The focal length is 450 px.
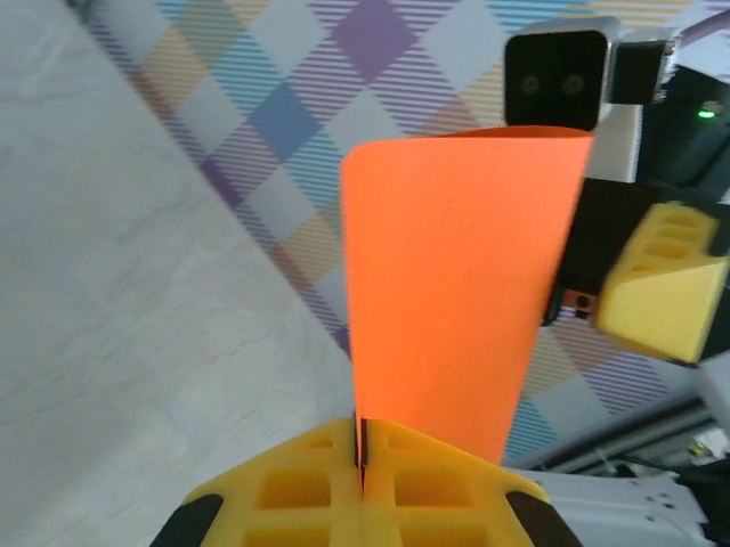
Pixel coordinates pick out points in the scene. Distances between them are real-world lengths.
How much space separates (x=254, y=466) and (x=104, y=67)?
2.295ft

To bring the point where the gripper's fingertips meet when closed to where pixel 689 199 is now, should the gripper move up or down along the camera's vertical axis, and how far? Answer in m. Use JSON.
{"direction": "up", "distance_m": 0.063}

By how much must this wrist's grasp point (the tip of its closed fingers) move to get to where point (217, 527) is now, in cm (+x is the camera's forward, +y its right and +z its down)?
(-3.8, -1.8, -0.4)

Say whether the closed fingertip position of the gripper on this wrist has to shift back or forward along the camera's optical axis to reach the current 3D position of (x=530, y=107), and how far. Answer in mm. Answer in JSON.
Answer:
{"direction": "forward", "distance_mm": 107}

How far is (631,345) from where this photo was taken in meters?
0.14

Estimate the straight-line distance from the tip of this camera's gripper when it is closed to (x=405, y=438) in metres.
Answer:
0.02

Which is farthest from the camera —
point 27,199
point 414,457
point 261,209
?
point 261,209

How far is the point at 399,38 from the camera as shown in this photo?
0.60 meters

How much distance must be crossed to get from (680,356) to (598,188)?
0.08 m

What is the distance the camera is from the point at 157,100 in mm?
708

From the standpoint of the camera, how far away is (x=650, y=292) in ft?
0.42

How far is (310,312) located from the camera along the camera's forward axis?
0.66m

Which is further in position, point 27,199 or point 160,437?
point 27,199

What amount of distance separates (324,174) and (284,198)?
0.08 metres

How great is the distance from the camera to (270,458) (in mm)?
72

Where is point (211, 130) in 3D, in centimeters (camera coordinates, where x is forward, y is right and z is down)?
(70.2, -23.1, -22.8)

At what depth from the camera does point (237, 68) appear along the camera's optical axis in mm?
662

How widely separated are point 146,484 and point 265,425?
145 mm

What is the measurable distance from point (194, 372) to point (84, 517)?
158mm

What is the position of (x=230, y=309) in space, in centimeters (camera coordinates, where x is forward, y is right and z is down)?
(53.3, -15.2, 4.1)

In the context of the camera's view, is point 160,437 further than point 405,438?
Yes

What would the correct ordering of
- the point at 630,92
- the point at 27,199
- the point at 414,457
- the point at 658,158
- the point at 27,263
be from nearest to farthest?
1. the point at 414,457
2. the point at 630,92
3. the point at 658,158
4. the point at 27,263
5. the point at 27,199

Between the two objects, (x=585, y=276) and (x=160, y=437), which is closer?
(x=585, y=276)

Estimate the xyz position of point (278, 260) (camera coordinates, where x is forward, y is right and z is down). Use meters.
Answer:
(0.745, -0.132, -0.024)

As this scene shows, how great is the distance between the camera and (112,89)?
1.935 feet

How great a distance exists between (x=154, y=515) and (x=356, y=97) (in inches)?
21.59

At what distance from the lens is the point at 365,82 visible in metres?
0.62
